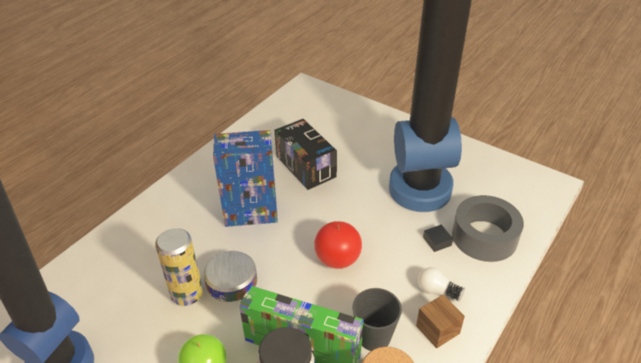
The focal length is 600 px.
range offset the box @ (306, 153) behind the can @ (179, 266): 0.24m
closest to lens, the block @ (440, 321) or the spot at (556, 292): the block @ (440, 321)
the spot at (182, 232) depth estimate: 0.89m
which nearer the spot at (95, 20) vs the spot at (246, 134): the spot at (246, 134)
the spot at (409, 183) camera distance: 1.10m
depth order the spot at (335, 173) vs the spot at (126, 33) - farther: the spot at (126, 33)
